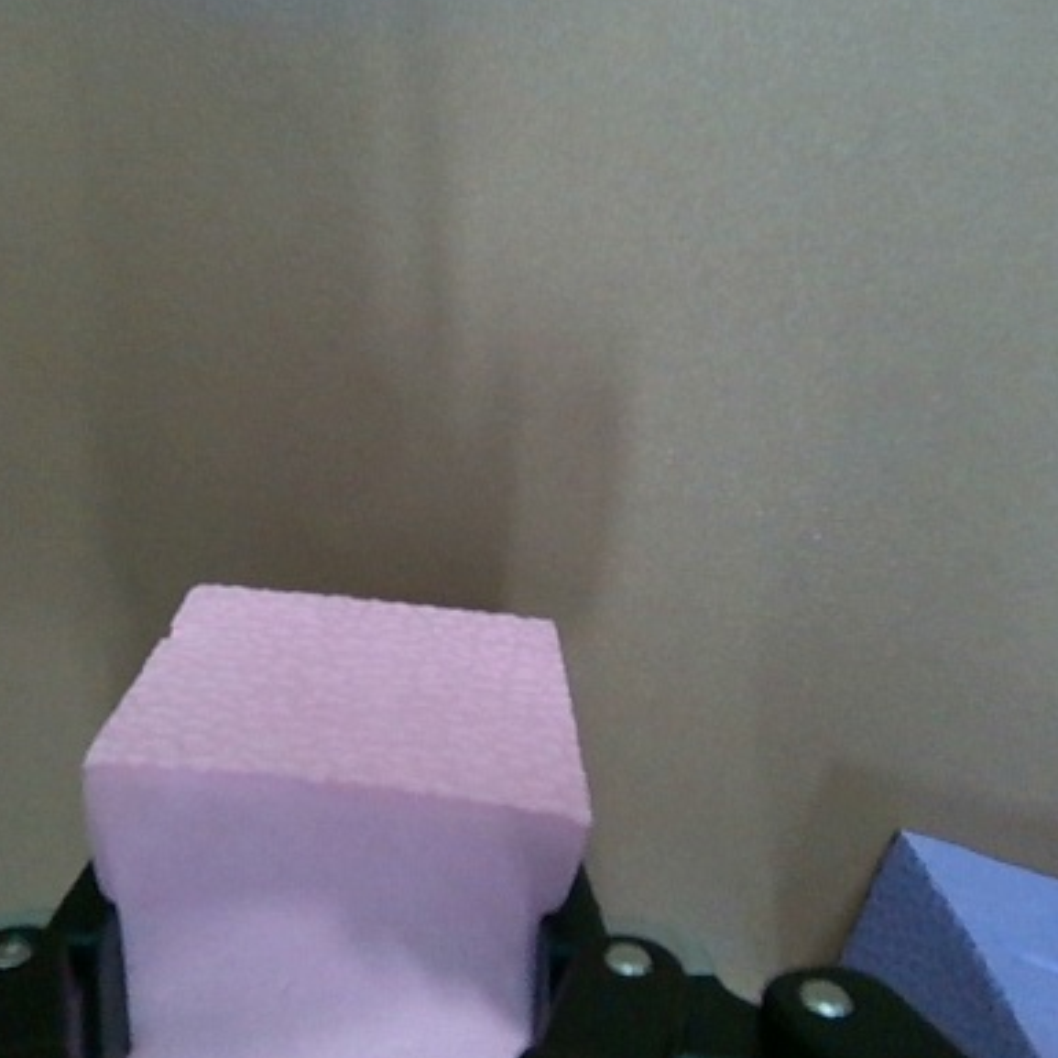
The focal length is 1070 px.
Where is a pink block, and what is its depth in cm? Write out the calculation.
Pixel: (339, 814)
Edges: (97, 864), (578, 864)
Span in pixels = 578 - 97 = 481 px
Real span: about 5.8 cm
Distance from the camera = focal length * real span / span in pixels = 1070 * 5.8 / 481 = 12.9 cm
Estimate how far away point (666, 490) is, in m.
0.19
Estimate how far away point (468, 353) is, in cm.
18.5
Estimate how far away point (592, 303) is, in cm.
18.1
